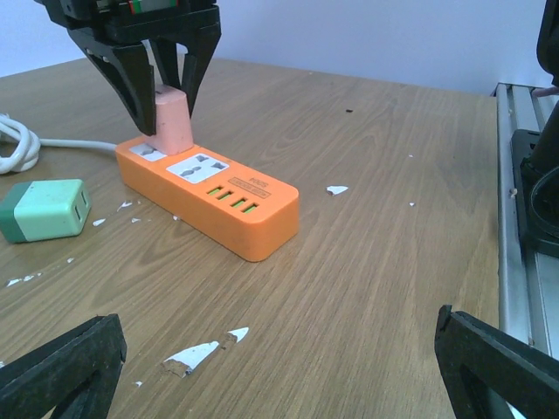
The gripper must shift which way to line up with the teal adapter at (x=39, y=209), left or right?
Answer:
The teal adapter at (x=39, y=209)? left.
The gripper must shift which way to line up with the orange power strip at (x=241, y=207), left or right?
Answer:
The orange power strip at (x=241, y=207)? left.
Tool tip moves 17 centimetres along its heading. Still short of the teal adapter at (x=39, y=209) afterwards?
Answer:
No
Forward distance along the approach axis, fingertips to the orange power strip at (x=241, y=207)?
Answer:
0.12 metres ahead.
